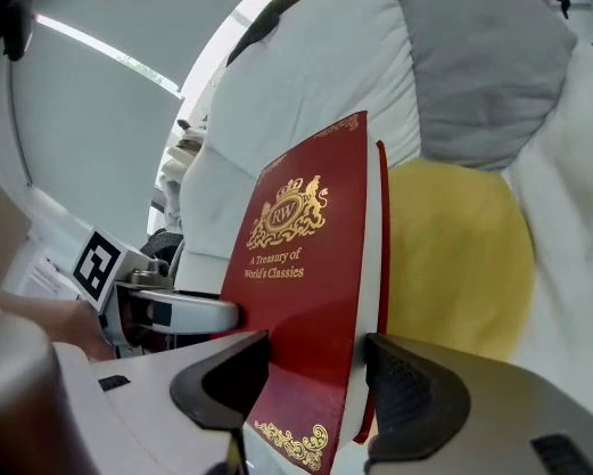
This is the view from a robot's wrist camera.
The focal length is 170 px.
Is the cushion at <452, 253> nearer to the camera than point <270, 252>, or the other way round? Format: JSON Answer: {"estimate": "point <270, 252>"}
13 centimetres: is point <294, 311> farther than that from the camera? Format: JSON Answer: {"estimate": false}
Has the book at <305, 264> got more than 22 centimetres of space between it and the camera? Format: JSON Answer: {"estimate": false}
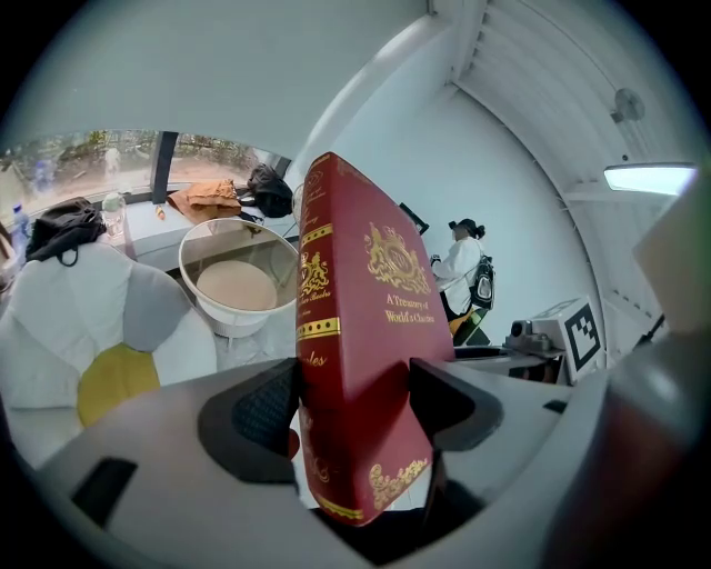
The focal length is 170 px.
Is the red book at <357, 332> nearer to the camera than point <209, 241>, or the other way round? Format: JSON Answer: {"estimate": "red book at <357, 332>"}
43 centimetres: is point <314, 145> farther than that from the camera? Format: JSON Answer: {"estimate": true}
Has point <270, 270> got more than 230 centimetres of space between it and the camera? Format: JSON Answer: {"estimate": false}
